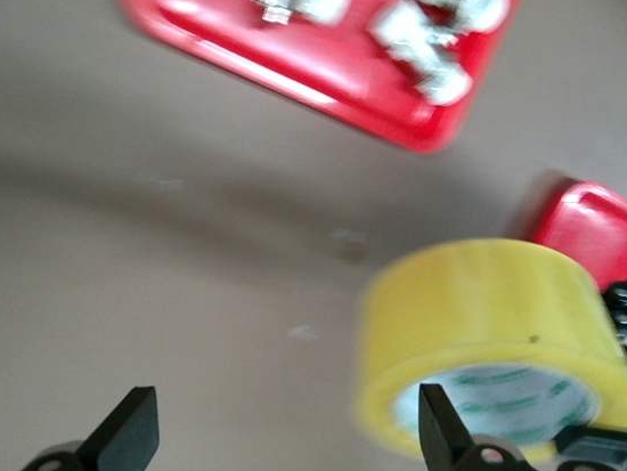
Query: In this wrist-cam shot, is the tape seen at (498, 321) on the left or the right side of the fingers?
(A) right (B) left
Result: A
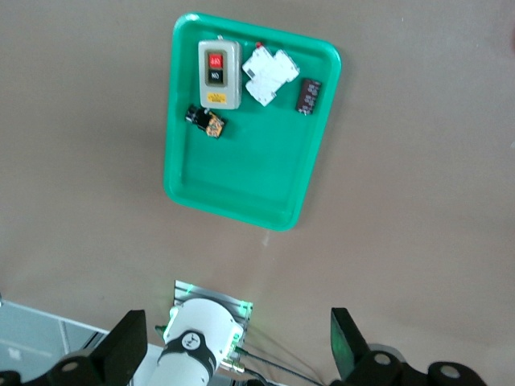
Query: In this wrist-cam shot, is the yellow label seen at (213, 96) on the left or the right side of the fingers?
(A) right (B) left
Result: B
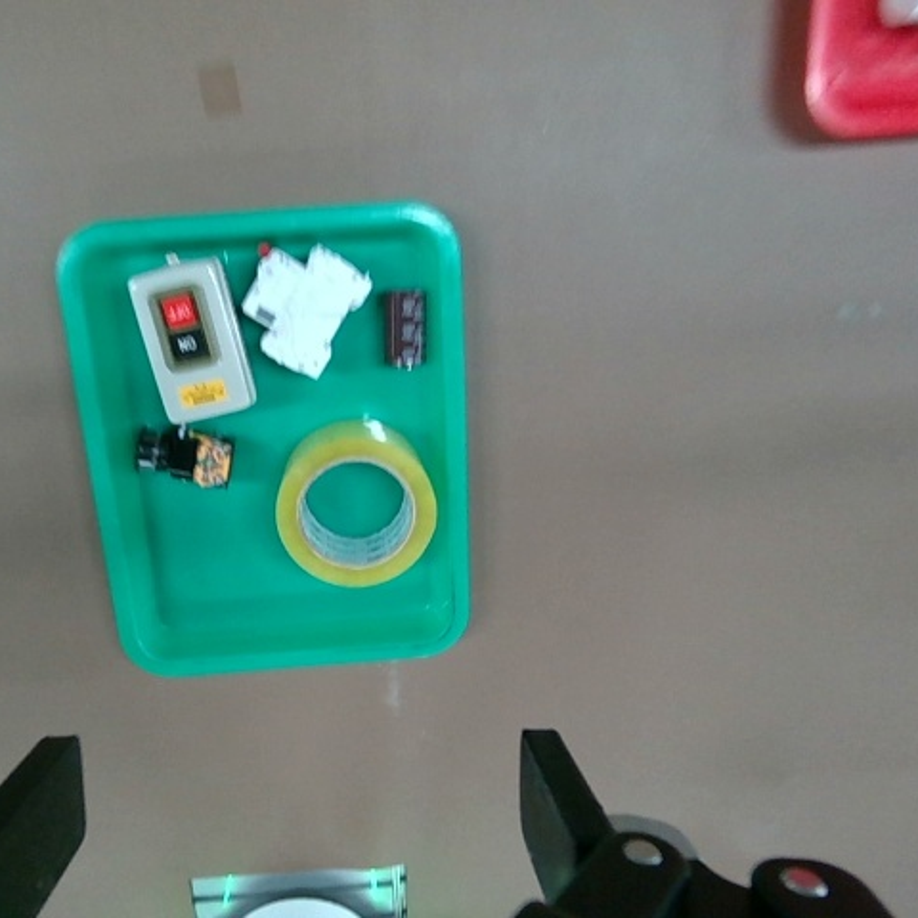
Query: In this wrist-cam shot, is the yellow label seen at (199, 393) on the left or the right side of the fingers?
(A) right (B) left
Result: B
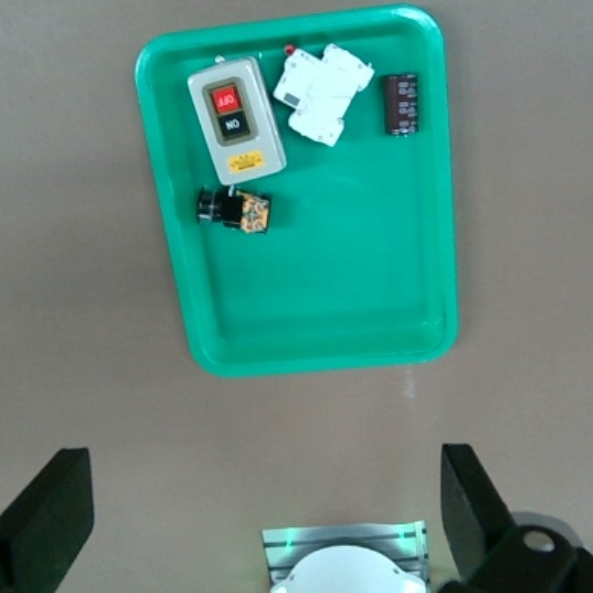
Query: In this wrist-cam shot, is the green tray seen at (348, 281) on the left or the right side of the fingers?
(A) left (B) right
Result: B
